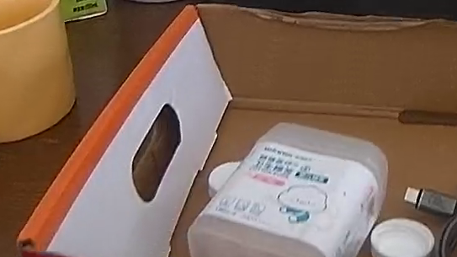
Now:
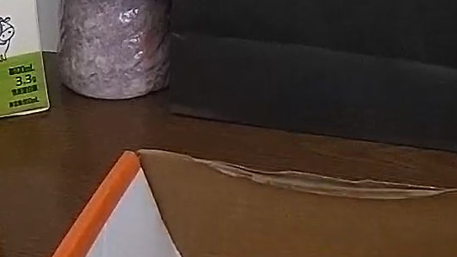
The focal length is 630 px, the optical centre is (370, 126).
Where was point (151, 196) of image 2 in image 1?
[205, 38]
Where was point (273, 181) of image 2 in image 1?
[299, 21]
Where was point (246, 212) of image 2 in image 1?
[278, 49]
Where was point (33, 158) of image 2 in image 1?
[98, 46]
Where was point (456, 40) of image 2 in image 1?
out of view
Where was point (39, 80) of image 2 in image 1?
out of view
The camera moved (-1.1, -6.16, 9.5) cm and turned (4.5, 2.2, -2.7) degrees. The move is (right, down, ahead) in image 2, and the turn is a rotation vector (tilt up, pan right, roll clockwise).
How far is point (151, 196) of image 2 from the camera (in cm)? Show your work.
In image 1: (205, 38)
Lens distortion: too large to triangulate
Estimated depth ≈ 28.5 cm
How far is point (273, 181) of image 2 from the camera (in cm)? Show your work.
In image 1: (299, 21)
Lens distortion: small
With the camera's turn undone = (299, 21) rotated by (-4.5, -2.2, 2.7) degrees = (279, 67)
Parallax in y = 67 - 181 = -114 px
Pixels from centre = 67 - 126 = -59 px
Depth = (focal length * move down - pixels from centre * move ahead) / parallax = (630 * (-6.16) - (-59) * 9.5) / (-114) = (-3880.8 - (-560.5)) / (-114) = -3320.3 / (-114) = 29.1 cm
